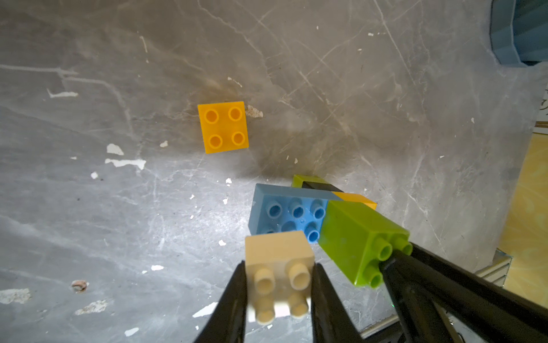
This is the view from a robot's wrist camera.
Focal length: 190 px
A guess about which side of the lime green brick near 360,237 the yellow lego brick near 223,123 is on turned out incorrect. Which side was guessed, right or left?
Right
Were the lime green brick near 360,237 swapped with the yellow lego brick near 223,123, would the lime green brick near 360,237 move toward the left side of the frame?
Yes
